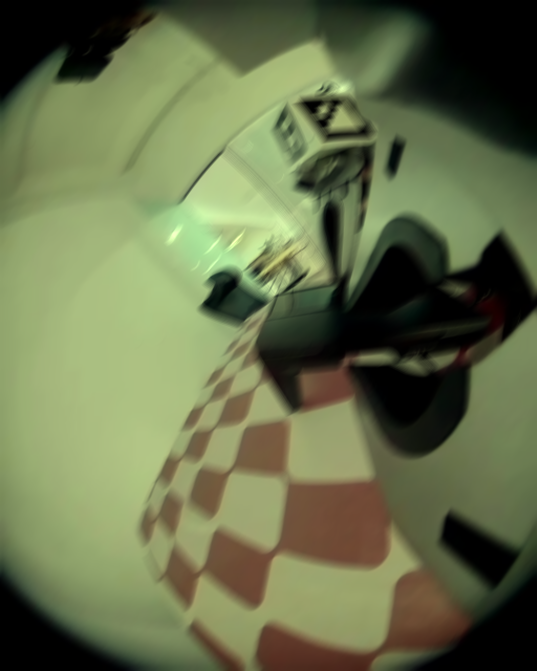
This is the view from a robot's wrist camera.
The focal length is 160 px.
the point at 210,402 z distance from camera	35.0cm.
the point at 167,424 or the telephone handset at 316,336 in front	The telephone handset at 316,336.
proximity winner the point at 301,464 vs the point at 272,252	The point at 301,464.
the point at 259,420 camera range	19.9cm.
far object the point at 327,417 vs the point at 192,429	The point at 192,429.
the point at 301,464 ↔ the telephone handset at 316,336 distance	11.8cm.
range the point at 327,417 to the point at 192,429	31.7cm.
